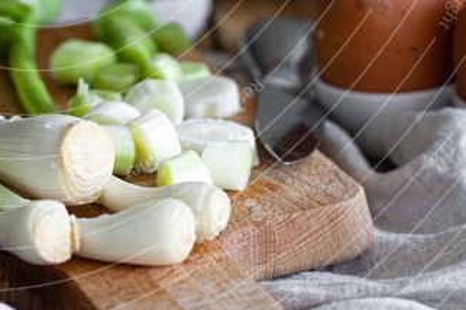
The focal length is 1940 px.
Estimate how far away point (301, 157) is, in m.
0.66
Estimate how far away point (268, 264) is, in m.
0.63
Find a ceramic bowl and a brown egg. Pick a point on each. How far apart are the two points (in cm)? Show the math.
Ceramic bowl: pixel (375, 110), depth ≈ 69.2 cm
Brown egg: pixel (385, 22), depth ≈ 68.3 cm
Difference across the image ≈ 3.2 cm
Depth difference = 69.2 - 68.3 = 0.9 cm
Total distance = sqrt(difference across the image^2 + depth difference^2) = sqrt(3.2^2 + 0.9^2) = 3.3 cm
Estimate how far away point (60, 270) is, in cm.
60.2
